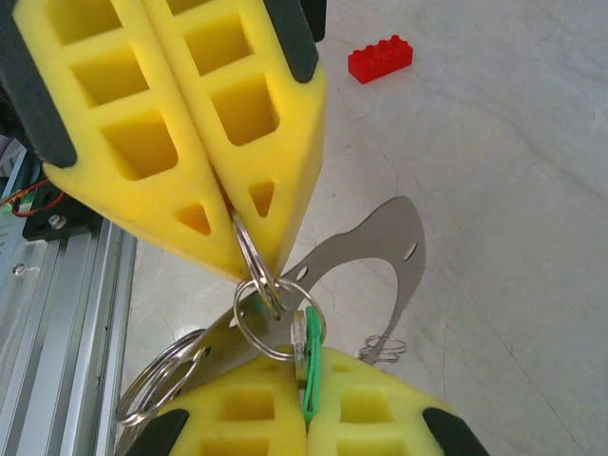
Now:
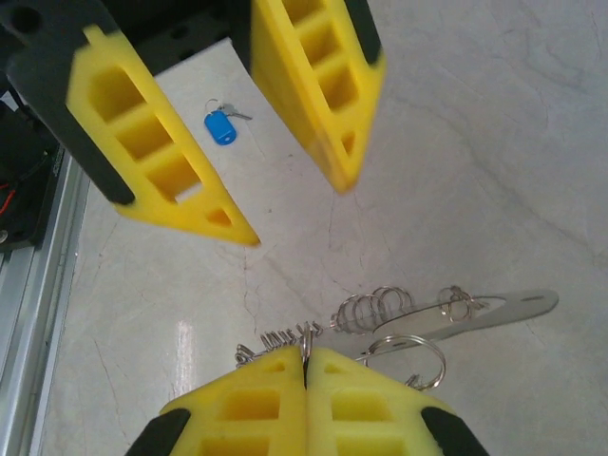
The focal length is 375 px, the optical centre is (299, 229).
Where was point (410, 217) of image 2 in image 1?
[475, 198]
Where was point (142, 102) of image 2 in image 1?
moved
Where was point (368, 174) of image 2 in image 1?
[427, 161]
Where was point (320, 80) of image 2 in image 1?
moved
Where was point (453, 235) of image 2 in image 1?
[520, 213]
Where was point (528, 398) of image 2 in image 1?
out of view
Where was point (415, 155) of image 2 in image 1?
[471, 144]
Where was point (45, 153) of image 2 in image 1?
hidden
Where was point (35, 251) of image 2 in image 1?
[92, 237]
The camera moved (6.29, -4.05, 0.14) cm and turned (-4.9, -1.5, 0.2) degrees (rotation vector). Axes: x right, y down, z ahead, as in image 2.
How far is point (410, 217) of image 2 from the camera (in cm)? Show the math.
In image 1: (475, 198)
Lens distortion: small
Without the rotation = (475, 198) rotated by (4.9, 1.5, -0.2) degrees = (489, 164)
Shift in x = 489 − 410 = 79 px
Pixels from centre = 489 − 299 = 190 px
Depth = (focal length × move right − pixels from centre × move ahead) ÷ shift = (375 × 6.29 − 190 × 0.14) ÷ 79 = (2358.75 − 26.6) ÷ 79 = 2332.15 ÷ 79 = 29.5 cm
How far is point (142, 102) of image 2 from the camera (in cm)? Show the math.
In image 1: it moved, so can't triangulate
Depth ≈ 9.1 cm
